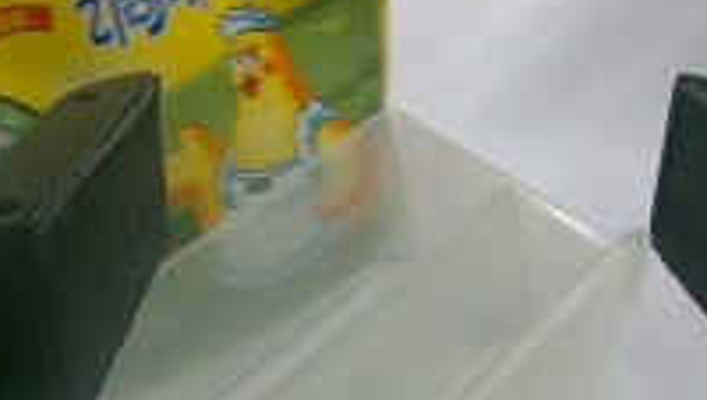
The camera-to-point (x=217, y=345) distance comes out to 9 inches.
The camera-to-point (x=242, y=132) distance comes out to 8 inches.
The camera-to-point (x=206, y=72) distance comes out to 7 inches.
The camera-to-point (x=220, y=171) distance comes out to 8 inches.
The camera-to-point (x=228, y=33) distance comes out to 7 inches.
